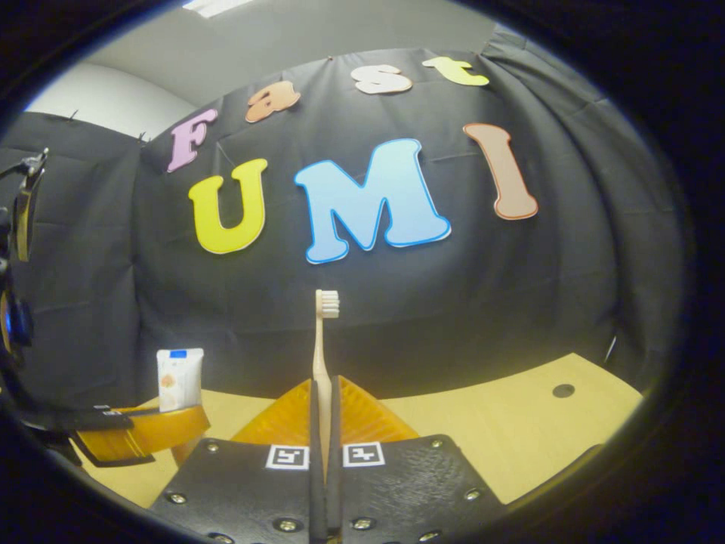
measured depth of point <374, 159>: 55.6cm.
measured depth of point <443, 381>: 52.7cm.
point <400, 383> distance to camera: 54.3cm.
